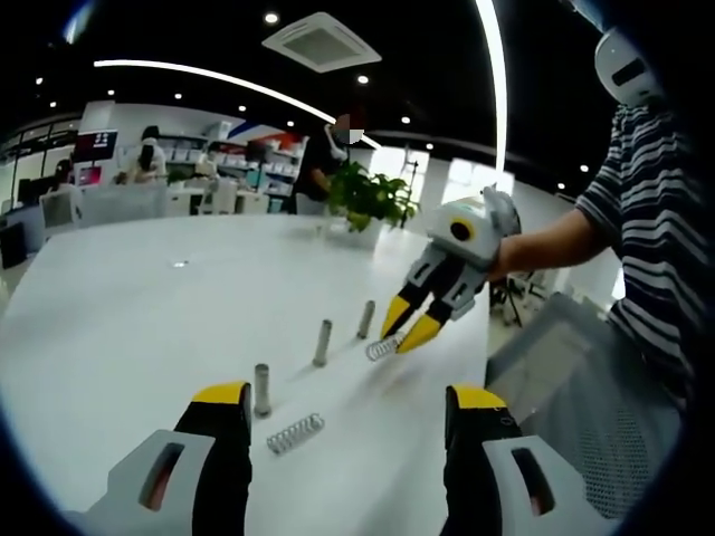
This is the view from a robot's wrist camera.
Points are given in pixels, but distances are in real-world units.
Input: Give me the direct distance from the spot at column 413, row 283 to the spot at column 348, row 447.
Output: 7.1 inches
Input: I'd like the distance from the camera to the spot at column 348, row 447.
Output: 6.6 inches
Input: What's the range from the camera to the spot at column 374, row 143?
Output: 203.2 inches
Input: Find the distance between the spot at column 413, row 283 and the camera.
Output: 10.0 inches
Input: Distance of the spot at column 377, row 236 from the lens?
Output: 36.1 inches
